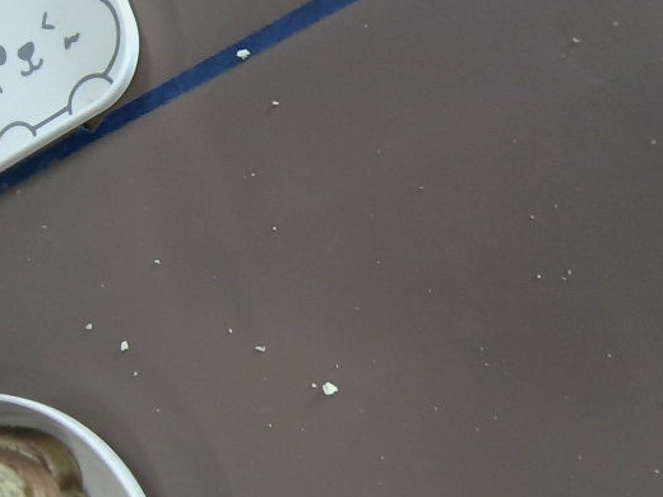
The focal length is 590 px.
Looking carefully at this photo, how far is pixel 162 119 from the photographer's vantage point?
0.964 ft

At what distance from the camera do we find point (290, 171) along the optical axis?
0.894ft

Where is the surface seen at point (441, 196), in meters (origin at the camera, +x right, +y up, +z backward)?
(0.047, 0.022, -0.249)

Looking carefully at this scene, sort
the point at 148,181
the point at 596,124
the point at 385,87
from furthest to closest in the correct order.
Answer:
the point at 148,181 → the point at 385,87 → the point at 596,124

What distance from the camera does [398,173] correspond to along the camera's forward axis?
0.836 feet

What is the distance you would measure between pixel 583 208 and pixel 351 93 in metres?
0.109

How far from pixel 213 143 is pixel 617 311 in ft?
0.634

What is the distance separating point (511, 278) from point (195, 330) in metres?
0.155

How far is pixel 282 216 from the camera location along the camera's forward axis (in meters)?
0.275

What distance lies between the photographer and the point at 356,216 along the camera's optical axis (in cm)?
26.3

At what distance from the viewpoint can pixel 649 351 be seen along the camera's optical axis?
225 millimetres

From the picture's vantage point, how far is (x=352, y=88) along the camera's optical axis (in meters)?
0.259

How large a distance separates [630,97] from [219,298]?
0.199 metres

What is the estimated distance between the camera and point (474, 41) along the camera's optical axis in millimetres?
240

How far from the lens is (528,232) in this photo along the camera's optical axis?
0.238 metres

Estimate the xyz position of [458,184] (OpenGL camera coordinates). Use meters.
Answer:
(0.053, 0.027, -0.246)

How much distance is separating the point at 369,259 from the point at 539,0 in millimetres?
126

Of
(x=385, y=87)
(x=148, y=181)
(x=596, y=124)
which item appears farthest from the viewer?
(x=148, y=181)

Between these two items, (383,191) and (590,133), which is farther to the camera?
(383,191)

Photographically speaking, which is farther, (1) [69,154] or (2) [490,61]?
(1) [69,154]

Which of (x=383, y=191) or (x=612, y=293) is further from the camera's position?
(x=383, y=191)

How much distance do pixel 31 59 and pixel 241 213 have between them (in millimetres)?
148

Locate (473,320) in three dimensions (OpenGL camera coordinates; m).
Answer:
(0.060, -0.030, -0.248)
